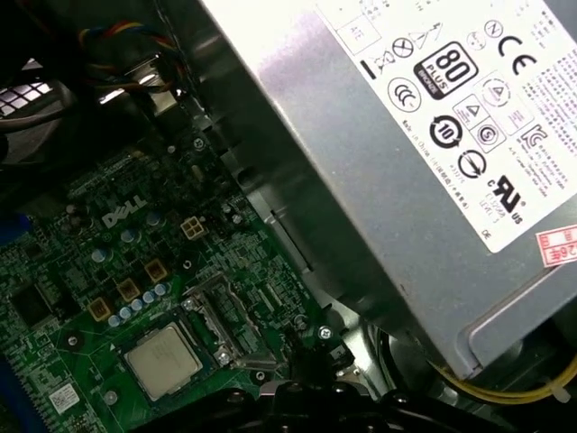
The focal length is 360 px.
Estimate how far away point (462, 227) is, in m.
0.070
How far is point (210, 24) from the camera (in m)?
0.076
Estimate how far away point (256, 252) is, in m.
0.209
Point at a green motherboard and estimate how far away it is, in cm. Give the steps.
Location: (153, 295)
Edge pixels: (19, 380), (263, 223)
Apparent size = √((263 − 19)² + (380 − 223)²) = 290 px
Actual size ≈ 15.9 cm
Depth = focal length × actual size ÷ apparent size = 360 × 15.9 ÷ 290 = 19.7 cm
